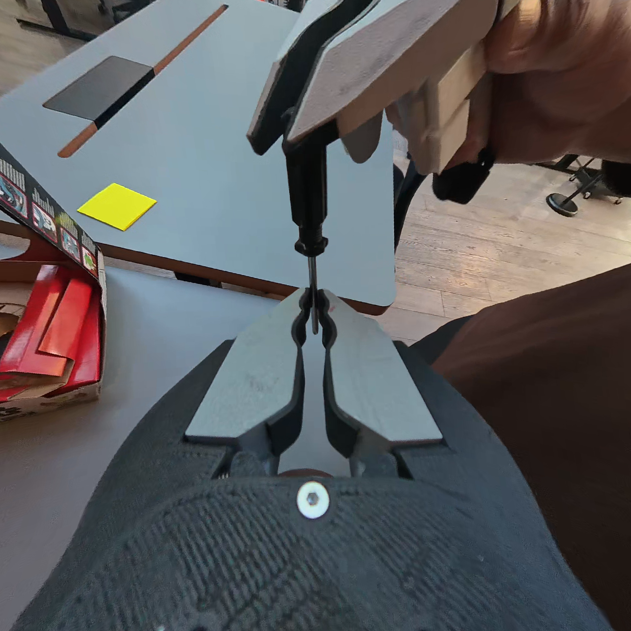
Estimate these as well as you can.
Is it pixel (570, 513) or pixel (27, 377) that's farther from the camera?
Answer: pixel (27, 377)
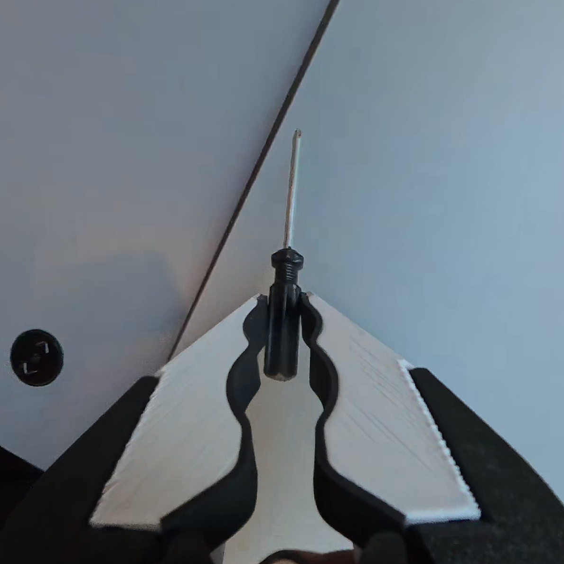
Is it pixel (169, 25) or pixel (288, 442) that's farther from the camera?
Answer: pixel (169, 25)
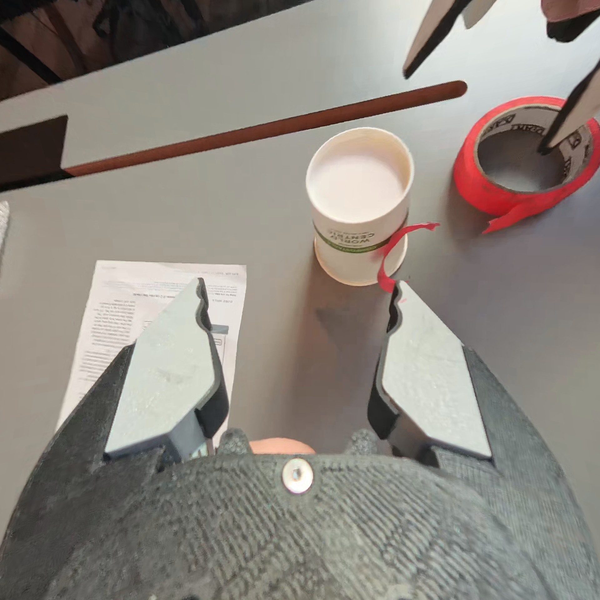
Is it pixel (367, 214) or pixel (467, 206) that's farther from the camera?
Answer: pixel (467, 206)
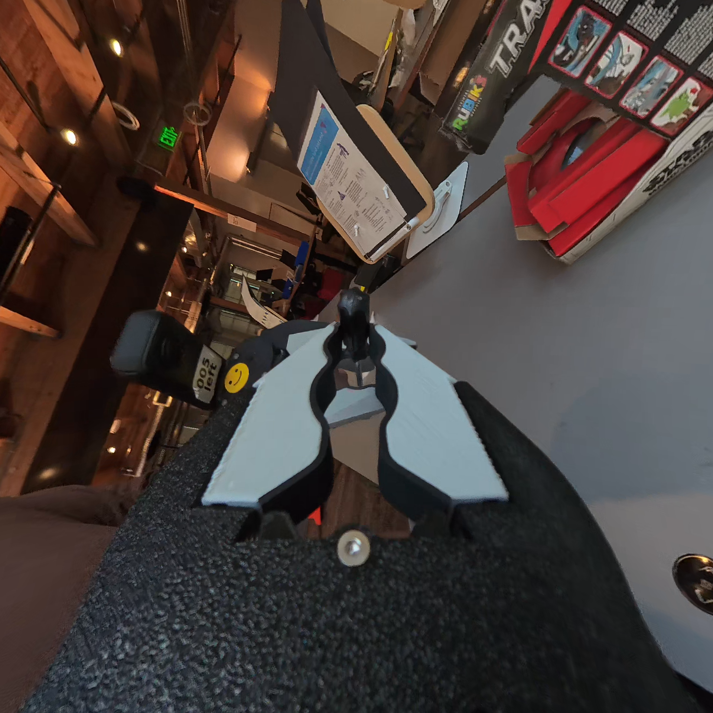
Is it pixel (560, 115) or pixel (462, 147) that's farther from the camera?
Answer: pixel (560, 115)
